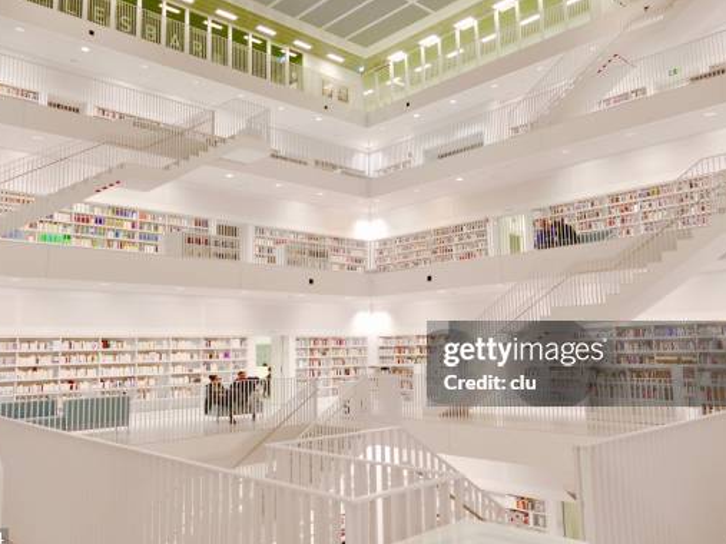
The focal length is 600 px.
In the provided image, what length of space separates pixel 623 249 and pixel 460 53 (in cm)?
874

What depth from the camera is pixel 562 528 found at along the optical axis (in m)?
12.5

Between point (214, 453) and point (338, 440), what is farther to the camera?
point (214, 453)

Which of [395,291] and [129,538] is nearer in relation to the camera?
[129,538]

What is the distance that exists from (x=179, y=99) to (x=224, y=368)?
301 inches

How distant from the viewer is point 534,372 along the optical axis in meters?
11.2

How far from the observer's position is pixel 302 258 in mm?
16663

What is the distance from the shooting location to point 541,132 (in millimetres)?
13954

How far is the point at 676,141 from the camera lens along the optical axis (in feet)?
45.6

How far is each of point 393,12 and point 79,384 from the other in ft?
44.9

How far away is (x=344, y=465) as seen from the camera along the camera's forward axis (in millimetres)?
4614

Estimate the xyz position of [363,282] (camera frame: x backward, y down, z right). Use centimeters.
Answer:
(-1737, 31, -1)

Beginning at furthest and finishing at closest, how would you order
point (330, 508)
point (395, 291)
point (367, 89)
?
point (367, 89) > point (395, 291) > point (330, 508)

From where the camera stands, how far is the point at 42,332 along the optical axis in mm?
12910

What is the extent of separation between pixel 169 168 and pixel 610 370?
32.7ft

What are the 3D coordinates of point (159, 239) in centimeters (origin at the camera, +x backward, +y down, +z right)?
(-1440, -78, -493)

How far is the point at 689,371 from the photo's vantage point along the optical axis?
1202cm

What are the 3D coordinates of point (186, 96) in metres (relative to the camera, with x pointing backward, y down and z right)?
(-16.66, -4.93, -4.95)

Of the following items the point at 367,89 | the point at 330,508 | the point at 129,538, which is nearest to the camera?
the point at 330,508

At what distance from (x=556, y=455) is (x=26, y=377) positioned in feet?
34.4

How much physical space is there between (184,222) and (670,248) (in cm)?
1163

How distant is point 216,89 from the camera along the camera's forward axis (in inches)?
635

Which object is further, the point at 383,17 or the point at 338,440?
the point at 383,17
